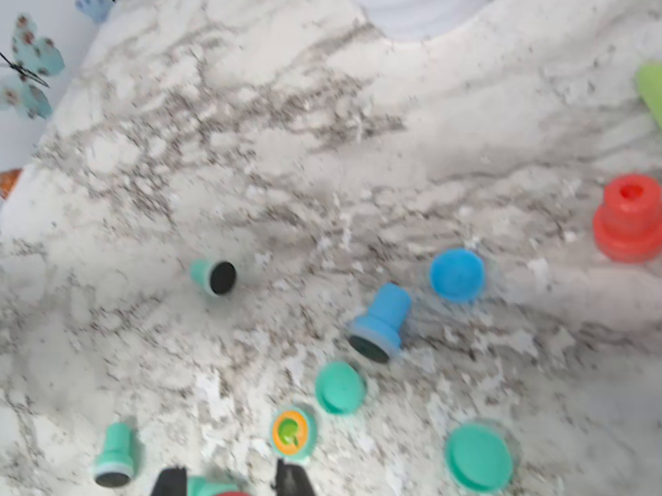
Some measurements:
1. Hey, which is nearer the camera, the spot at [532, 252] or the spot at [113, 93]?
The spot at [532, 252].
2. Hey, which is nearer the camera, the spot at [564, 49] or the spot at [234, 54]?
The spot at [564, 49].
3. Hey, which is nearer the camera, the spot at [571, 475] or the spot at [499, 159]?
The spot at [571, 475].
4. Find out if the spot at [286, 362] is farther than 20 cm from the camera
Yep.
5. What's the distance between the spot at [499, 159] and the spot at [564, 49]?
Approximately 7.2 cm.
